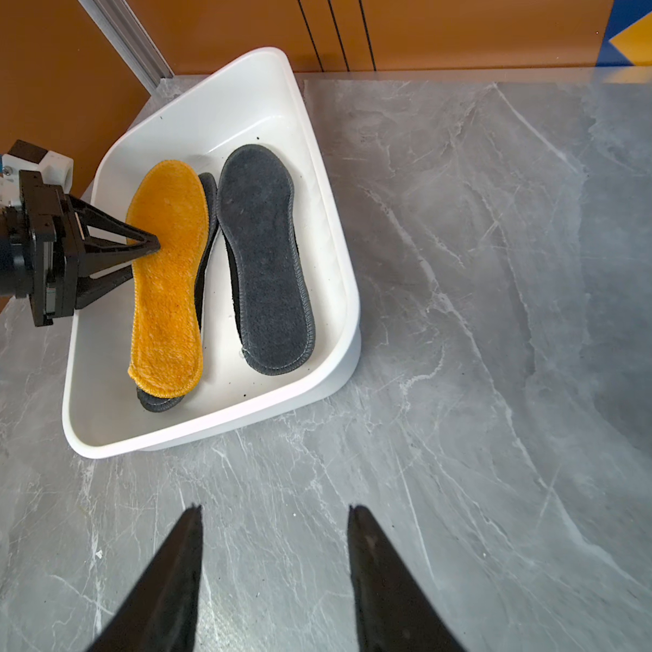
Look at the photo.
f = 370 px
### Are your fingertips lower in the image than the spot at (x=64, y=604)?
no

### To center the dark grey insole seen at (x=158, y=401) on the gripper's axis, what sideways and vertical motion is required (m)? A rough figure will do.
left by 0.10m; down by 0.12m

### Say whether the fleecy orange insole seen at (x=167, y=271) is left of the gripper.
yes

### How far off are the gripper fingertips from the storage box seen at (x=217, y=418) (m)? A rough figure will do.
0.14m

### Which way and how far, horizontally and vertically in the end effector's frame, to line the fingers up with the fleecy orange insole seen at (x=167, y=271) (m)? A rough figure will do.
left by 0.10m; down by 0.03m

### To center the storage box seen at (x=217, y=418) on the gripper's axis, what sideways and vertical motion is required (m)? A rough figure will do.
left by 0.04m; down by 0.07m

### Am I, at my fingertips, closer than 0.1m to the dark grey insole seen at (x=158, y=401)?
no

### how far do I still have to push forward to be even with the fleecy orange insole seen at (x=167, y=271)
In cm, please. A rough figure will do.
26cm

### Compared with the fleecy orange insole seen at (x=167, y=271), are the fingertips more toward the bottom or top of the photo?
bottom

